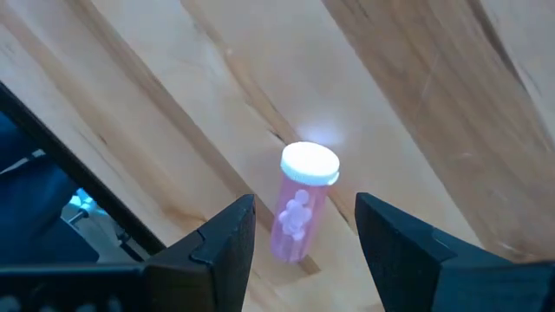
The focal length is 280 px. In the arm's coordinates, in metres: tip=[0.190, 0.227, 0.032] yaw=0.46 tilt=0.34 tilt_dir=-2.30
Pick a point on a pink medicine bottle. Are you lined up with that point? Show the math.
Pink medicine bottle: at (309, 160)
Going straight down, the gripper lands at: (321, 176)
Gap right in the picture ≈ -0.007 m
Gap up in the picture ≈ 0.004 m
Picture right, in the arm's axes = (cos(yaw), sin(yaw)) = (cos(0.46), sin(0.46)) = (0.896, 0.444)
Picture up, in the arm's axes = (-sin(yaw), cos(yaw)) = (-0.444, 0.896)
Move = gap right × picture right + gap up × picture up = -0.007 × (0.896, 0.444) + 0.004 × (-0.444, 0.896) = (-0.008, 0.000) m
Target = tip + move = (0.190, 0.227) + (-0.008, 0.000) = (0.182, 0.227) m
Distance to move = √((-0.008)² + 0.000²) = 0.008 m
Lined up (within 0.02 m)? 0.008 < 0.02, so yes
